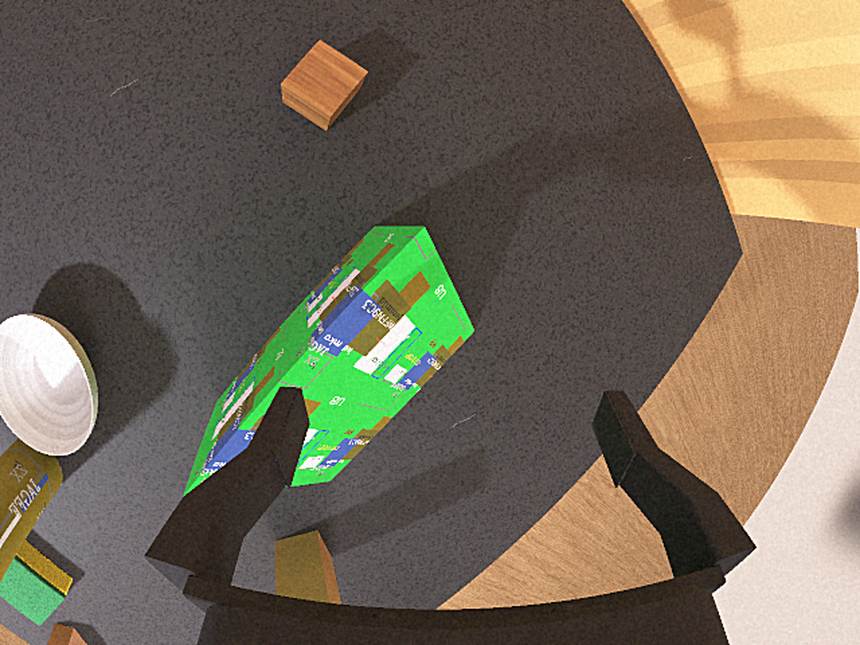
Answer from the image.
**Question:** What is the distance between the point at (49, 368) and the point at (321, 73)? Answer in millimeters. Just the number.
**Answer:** 272

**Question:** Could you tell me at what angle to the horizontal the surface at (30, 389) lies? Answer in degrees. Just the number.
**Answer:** 36

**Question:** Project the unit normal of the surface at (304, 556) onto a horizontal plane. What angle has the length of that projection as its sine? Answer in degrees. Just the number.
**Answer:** 90

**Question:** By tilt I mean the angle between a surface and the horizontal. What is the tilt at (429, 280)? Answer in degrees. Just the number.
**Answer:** 45

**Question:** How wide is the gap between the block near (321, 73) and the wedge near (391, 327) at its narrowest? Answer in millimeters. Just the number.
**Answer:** 70

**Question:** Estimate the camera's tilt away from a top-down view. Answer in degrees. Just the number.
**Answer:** 23

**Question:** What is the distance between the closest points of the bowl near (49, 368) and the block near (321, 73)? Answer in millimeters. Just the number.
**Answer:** 196

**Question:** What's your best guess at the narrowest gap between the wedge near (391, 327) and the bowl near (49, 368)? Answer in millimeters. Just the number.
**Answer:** 80

